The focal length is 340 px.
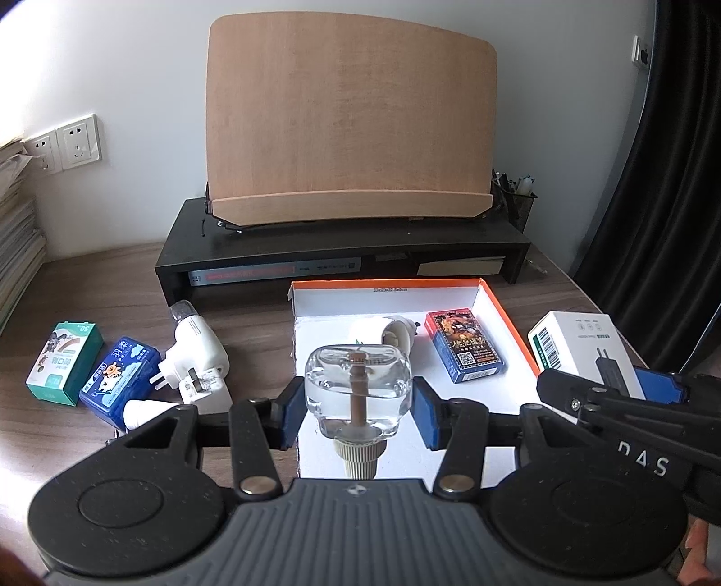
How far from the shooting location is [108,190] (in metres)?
0.426

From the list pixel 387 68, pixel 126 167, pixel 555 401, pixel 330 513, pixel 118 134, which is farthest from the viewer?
pixel 126 167

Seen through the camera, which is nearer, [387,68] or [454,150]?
[387,68]

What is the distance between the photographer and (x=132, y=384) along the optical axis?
257mm

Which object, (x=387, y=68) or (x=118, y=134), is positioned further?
(x=118, y=134)

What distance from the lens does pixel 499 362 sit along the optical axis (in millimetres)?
329

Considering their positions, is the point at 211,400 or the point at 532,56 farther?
the point at 532,56

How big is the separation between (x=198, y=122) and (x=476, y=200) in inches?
16.96

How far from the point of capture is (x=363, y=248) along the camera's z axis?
14.94 inches

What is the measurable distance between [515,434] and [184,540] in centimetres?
8.9

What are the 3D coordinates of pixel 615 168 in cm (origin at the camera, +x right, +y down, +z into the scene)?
(68.1, -36.8, 63.9)

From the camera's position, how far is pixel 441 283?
386 mm

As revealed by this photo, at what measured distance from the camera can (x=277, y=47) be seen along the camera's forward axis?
0.985ft

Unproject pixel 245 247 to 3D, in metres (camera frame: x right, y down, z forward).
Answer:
(-0.128, -0.068, 0.361)

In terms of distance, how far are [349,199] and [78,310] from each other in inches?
16.45

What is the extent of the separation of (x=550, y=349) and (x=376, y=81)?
14.45 inches

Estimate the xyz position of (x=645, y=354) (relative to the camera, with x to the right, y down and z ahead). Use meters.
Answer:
(0.755, 0.122, 0.638)

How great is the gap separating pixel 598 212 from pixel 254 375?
36.33 inches

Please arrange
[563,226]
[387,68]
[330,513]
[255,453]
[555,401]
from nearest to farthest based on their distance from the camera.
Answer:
[330,513], [255,453], [555,401], [387,68], [563,226]

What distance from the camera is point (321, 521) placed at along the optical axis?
50 millimetres

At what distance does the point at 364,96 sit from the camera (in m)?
0.354

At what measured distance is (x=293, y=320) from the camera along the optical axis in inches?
15.22

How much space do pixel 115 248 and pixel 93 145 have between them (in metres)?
0.195
